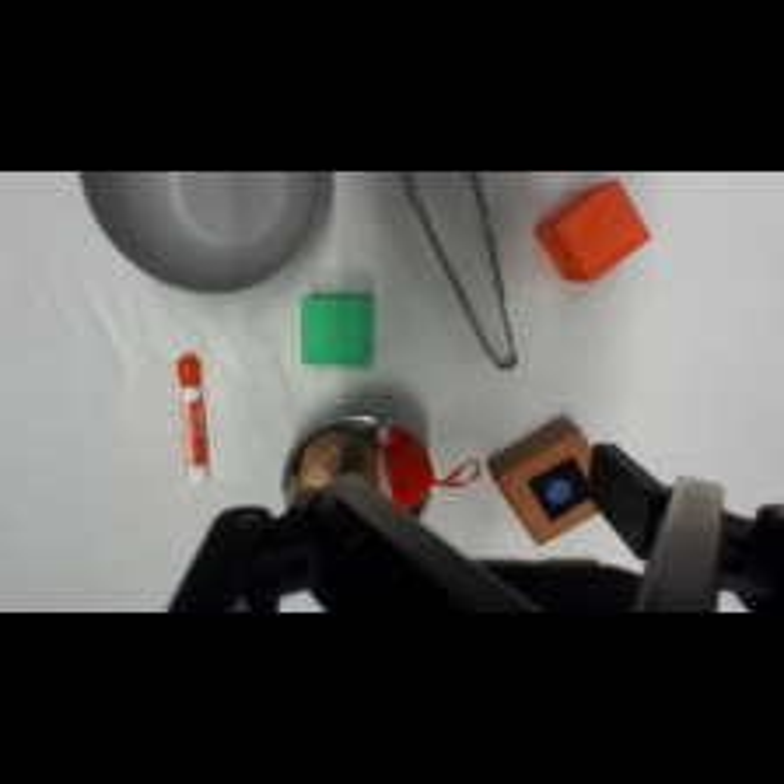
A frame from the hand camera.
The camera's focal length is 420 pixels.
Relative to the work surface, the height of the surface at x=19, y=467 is 0 cm.
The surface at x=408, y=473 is 8 cm above the work surface.
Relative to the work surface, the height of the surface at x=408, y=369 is 0 cm.
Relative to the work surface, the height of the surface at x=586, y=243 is 5 cm.
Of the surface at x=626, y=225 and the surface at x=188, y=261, the surface at x=626, y=225 is higher.
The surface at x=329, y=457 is 6 cm above the work surface.
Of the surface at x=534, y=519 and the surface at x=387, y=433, the surface at x=534, y=519 is lower.
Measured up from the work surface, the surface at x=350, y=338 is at 5 cm.
